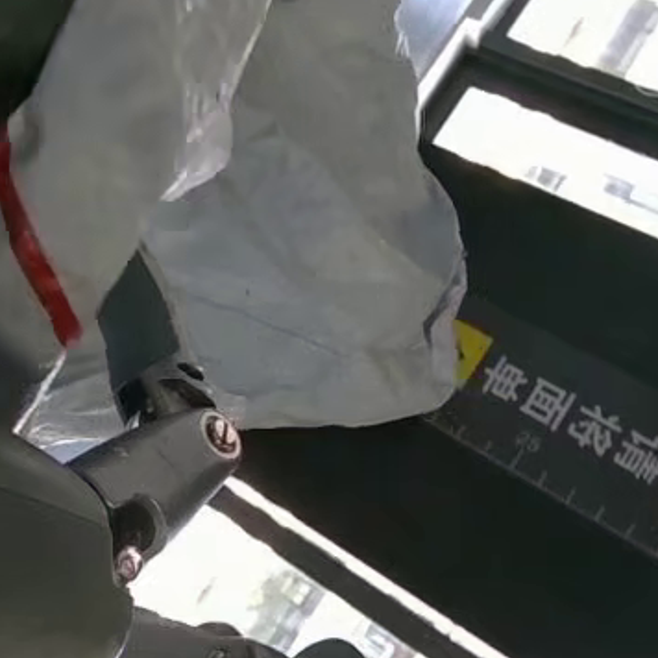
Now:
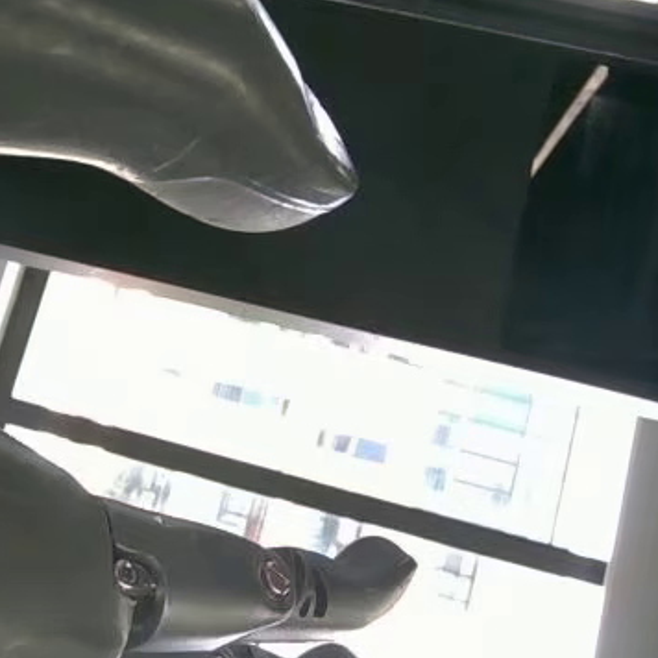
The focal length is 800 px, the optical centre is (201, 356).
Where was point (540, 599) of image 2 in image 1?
out of view
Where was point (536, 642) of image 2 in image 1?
out of view
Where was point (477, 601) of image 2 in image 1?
out of view
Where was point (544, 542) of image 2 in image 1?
out of view
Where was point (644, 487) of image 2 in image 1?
out of view
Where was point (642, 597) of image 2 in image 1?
out of view
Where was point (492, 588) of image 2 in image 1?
out of view
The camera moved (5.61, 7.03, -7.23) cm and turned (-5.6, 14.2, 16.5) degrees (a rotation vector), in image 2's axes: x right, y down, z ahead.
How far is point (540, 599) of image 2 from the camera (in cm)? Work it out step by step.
Match in image 1: out of view, so can't triangulate
Depth ~ 227.4 cm
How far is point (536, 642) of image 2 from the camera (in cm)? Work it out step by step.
Match in image 1: out of view, so can't triangulate
Depth ~ 225.3 cm
